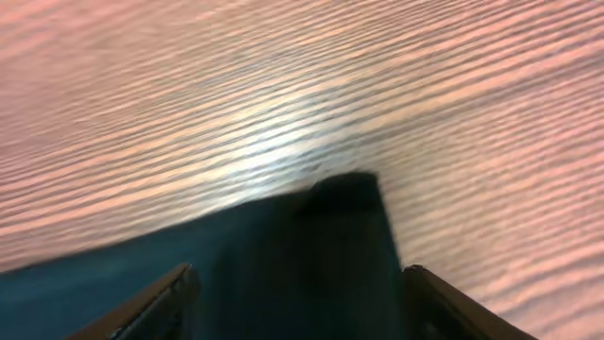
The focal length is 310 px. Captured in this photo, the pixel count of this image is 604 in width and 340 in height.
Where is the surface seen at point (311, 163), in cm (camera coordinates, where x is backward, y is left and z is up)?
(-14.4, -0.6, 0.2)

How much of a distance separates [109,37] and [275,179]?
0.370ft

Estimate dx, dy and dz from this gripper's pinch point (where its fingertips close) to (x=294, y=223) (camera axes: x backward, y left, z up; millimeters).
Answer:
(-45, 2, 10)

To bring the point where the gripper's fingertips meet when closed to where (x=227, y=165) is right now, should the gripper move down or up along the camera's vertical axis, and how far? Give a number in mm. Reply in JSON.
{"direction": "up", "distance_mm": 36}

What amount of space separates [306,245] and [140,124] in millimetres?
100

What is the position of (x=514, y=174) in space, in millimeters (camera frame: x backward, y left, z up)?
(-141, -100, -3)

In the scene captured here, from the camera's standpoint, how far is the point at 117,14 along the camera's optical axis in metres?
0.16

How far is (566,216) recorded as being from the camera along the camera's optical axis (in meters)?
0.14

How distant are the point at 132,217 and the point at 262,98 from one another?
8.5cm

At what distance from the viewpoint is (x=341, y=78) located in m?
0.15

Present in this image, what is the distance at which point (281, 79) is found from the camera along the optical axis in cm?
14.9

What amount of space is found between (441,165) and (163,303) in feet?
0.41

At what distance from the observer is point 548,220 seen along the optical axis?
138mm

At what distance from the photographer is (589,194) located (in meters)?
0.14

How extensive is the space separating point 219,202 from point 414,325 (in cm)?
9.6

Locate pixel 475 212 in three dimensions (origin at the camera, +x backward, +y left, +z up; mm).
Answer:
(-140, -81, -20)

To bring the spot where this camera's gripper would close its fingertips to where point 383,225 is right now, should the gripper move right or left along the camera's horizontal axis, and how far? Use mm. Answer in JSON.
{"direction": "right", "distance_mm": 38}

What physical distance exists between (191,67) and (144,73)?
2.4cm

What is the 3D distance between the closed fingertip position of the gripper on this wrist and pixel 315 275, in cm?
4.5

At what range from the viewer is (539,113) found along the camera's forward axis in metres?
0.14

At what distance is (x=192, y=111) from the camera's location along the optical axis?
14.9cm

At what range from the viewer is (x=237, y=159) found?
0.15m
